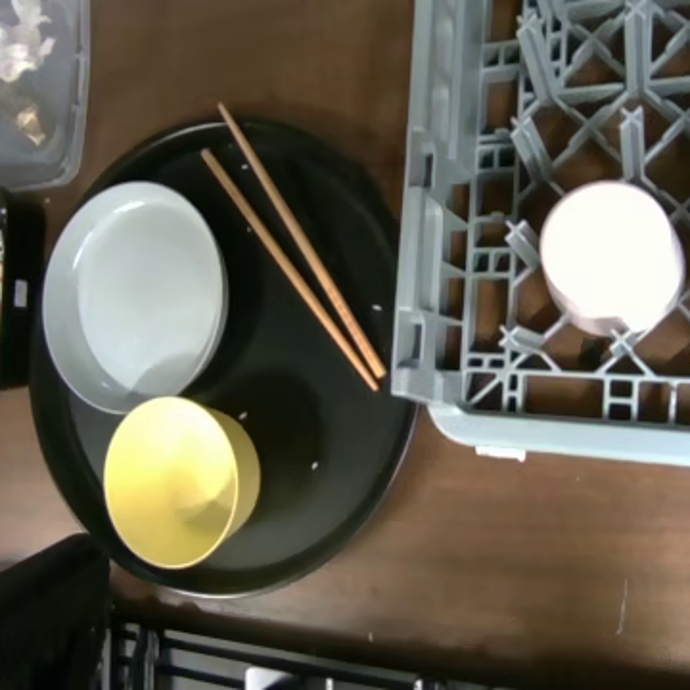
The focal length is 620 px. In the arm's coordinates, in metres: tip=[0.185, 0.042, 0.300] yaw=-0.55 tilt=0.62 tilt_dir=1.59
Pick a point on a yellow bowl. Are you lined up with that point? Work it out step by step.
Yellow bowl: at (181, 480)
Spot straight below the gripper: (580, 442)
Gap right in the picture: about -0.307 m
Gap up in the picture: about -0.043 m
Picture right, in the arm's axes = (cos(yaw), sin(yaw)) = (cos(-0.55), sin(-0.55)) = (0.853, -0.523)
Picture up, in the arm's axes = (-sin(yaw), cos(yaw)) = (0.523, 0.853)
Move = gap right * picture right + gap up * picture up = -0.307 * (0.853, -0.523) + (-0.043) * (0.523, 0.853) = (-0.284, 0.124) m
New position = tip + move = (0.185, 0.042) + (-0.284, 0.124) = (-0.099, 0.166) m
Distance to move = sqrt((-0.284)^2 + 0.124^2) = 0.310 m
Lined up (within 0.02 m)? 0.310 >= 0.02, so no
